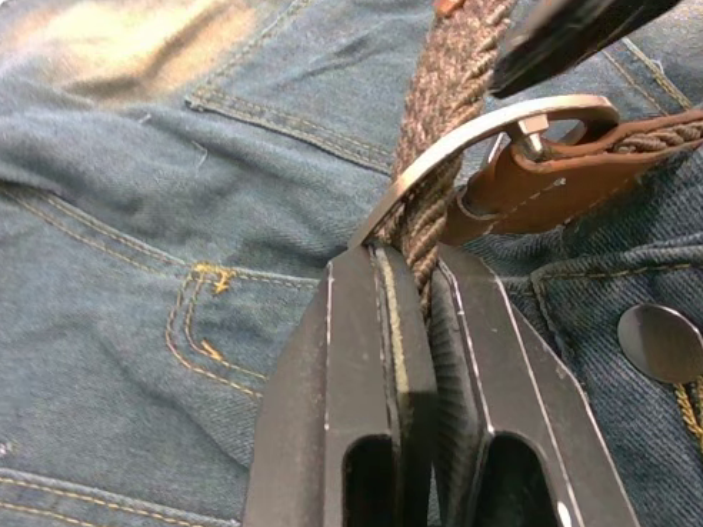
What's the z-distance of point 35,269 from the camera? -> 215 millimetres
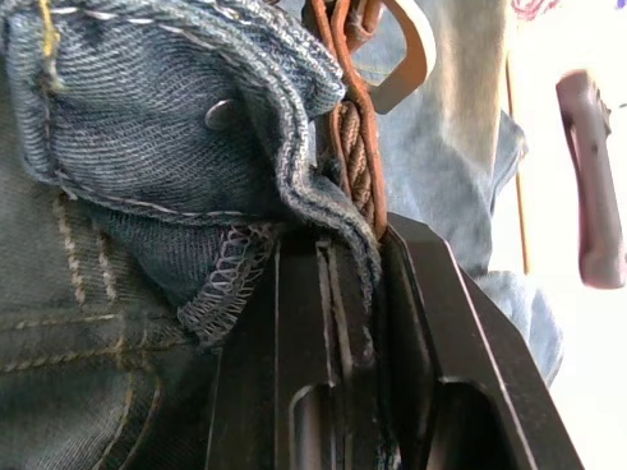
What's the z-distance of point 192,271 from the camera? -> 93 millimetres
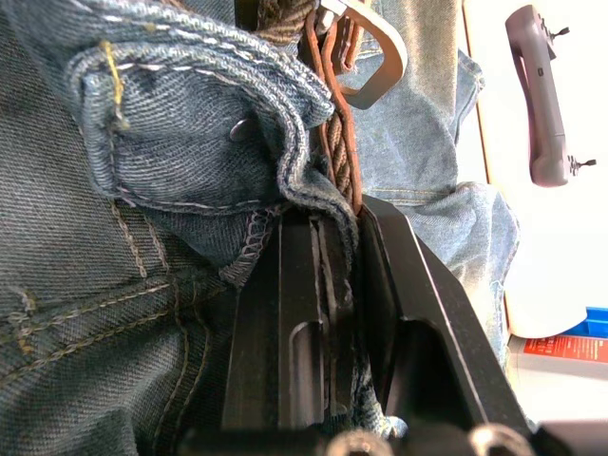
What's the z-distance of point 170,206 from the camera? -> 86 millimetres
